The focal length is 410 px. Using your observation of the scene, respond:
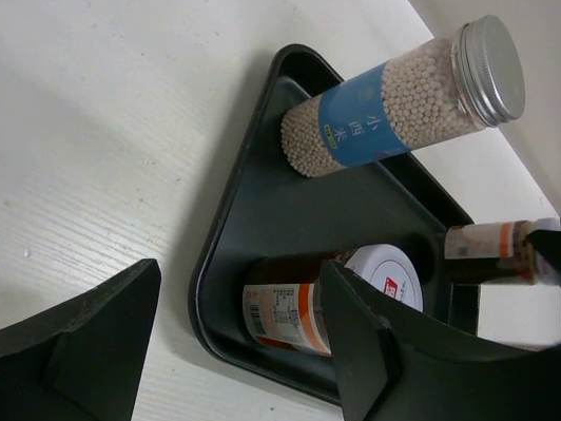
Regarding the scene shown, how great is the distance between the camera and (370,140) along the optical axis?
0.267 metres

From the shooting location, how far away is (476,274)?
42.0cm

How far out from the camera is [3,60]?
19.2 cm

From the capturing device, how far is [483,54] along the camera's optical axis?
0.705ft

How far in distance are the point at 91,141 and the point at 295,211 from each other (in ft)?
0.513

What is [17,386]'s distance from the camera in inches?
2.36

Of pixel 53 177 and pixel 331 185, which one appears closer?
pixel 53 177

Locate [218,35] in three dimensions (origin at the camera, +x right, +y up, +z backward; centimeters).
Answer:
(-4.4, 12.4, -29.2)

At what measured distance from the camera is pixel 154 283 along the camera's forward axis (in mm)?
144

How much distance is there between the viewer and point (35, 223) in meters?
0.191

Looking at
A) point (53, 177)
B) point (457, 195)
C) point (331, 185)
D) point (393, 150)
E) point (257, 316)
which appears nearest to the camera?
point (53, 177)

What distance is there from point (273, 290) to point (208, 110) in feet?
0.418

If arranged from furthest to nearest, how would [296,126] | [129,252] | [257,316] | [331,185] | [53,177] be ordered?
[331,185] > [296,126] > [257,316] > [129,252] > [53,177]

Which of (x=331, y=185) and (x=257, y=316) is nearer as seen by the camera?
(x=257, y=316)

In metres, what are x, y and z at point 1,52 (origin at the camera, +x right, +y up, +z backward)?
(-0.136, 0.077, -0.192)

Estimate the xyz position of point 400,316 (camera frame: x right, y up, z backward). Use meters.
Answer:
(0.026, -0.023, -0.091)

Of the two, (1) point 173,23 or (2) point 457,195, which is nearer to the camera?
(1) point 173,23

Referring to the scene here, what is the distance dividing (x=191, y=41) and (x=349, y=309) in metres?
0.232

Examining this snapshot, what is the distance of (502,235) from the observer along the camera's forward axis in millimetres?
399

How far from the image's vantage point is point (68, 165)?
0.675ft

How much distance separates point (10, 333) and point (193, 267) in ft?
0.560

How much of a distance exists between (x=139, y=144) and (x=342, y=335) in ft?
0.572

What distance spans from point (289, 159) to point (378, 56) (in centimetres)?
20.1
